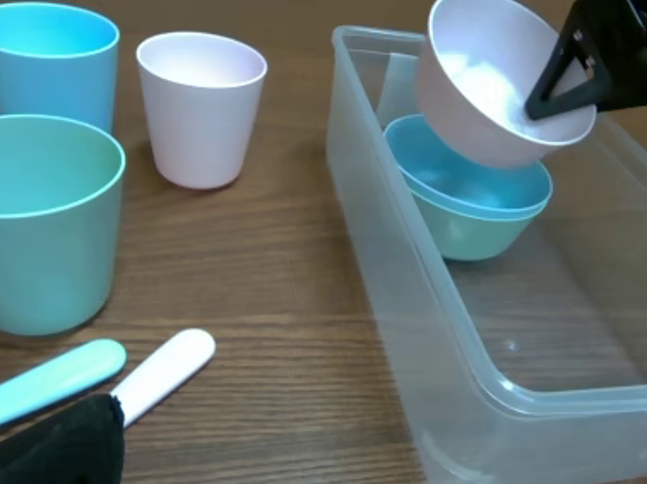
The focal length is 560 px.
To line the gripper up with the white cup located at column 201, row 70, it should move 0.133 m left and 0.003 m up.
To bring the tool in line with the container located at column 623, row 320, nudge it right.
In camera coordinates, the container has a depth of 0.370 m.
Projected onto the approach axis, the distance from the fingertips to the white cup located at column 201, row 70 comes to 0.308 m.
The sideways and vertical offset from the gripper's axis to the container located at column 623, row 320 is 0.150 m right and 0.147 m down.
